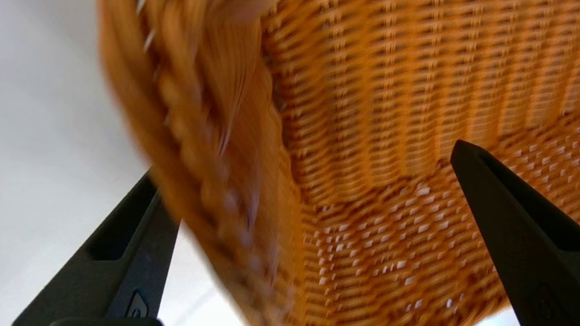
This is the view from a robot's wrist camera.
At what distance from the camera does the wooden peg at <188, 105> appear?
I can't answer that: there isn't a wooden peg in the photo.
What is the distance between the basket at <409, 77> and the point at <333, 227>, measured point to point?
Best guess: 92 millimeters.
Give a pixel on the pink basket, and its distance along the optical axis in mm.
This photo doesn't show any pink basket.
